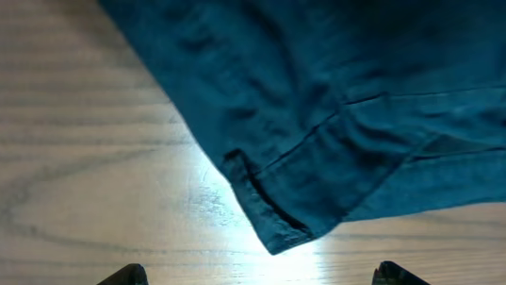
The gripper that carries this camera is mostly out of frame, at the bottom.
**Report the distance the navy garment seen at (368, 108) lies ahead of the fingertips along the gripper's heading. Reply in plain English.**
Depth-wise, along the approach, the navy garment seen at (368, 108) lies in front of the fingers by 5.0 cm.

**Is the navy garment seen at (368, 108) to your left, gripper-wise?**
no

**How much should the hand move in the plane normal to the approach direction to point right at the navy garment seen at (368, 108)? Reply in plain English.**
Aligning the claw with the navy garment seen at (368, 108) in the gripper's own frame takes 4.4 cm right and 4.1 cm up.

